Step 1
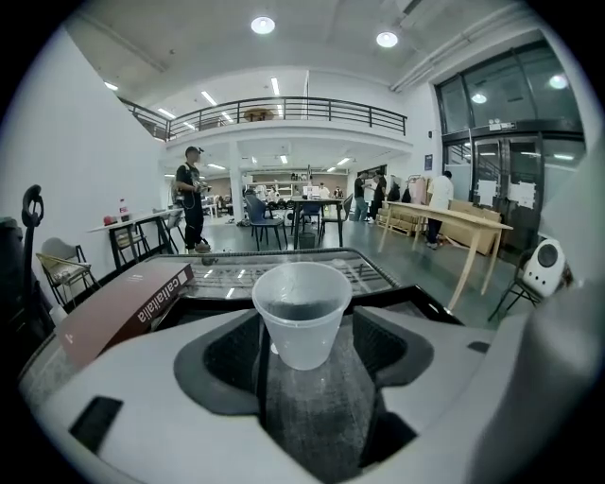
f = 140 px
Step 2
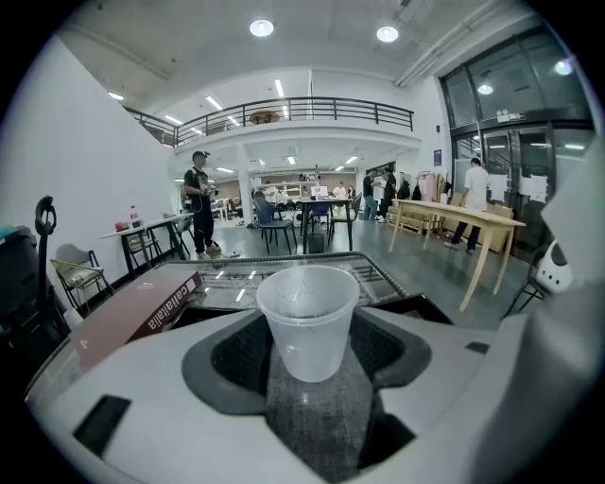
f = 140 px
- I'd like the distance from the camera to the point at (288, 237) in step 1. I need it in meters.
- Around 2.57 m
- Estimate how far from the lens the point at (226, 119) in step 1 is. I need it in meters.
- Around 2.99 m
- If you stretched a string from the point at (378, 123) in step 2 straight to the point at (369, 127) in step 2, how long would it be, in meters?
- Around 0.67 m
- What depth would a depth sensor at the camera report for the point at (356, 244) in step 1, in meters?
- Around 2.34 m
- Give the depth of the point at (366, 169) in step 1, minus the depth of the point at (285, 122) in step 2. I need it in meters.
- 2.14 m
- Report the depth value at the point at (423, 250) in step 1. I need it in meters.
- Around 1.99 m
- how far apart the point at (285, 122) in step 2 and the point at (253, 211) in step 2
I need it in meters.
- Around 2.54 m
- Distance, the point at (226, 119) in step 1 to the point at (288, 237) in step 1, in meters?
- Around 3.91 m
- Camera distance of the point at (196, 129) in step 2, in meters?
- Around 3.05 m
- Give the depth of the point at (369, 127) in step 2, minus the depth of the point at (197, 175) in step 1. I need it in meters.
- 1.33 m
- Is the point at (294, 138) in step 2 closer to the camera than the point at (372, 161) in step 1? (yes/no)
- Yes
